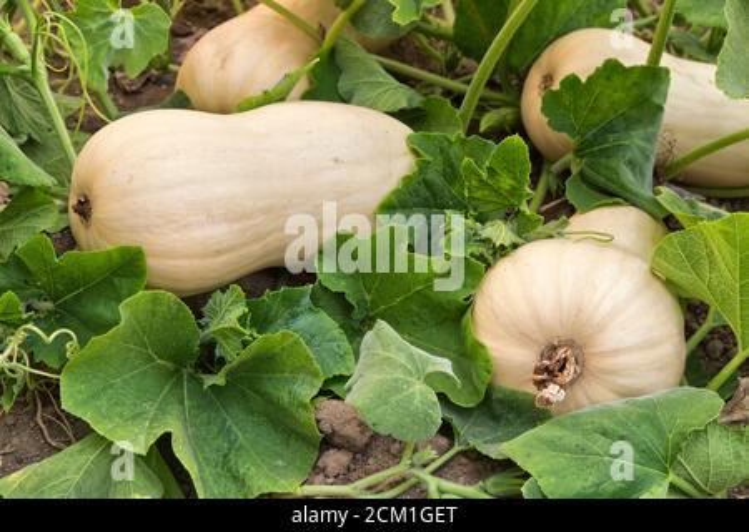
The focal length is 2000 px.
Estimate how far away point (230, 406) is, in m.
1.393
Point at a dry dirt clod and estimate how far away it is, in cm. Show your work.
Position in the image: (342, 426)
Endpoints: (320, 404), (365, 448)
Size in pixels = √((365 − 320)² + (448 − 404)²) = 63 px
Physical size ≈ 4.4 cm
Depth = focal length × physical size ÷ size in pixels = 2000 × 4.4 ÷ 63 = 139.7 cm
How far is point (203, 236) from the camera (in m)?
1.462
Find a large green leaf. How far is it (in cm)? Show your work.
Position in the image: (195, 406)
Endpoints: (82, 353), (318, 443)
Size in pixels = √((318 − 82)² + (443 − 353)²) = 253 px
Physical size ≈ 17.4 cm
Depth = focal length × physical size ÷ size in pixels = 2000 × 17.4 ÷ 253 = 137.5 cm
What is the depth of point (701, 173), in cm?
160.7
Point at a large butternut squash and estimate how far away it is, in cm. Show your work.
Position in the image: (230, 185)
Endpoints: (70, 215), (406, 148)
Size in pixels = √((406 − 70)² + (215 − 148)²) = 343 px
Physical size ≈ 25.3 cm
Depth = focal length × physical size ÷ size in pixels = 2000 × 25.3 ÷ 343 = 147.5 cm
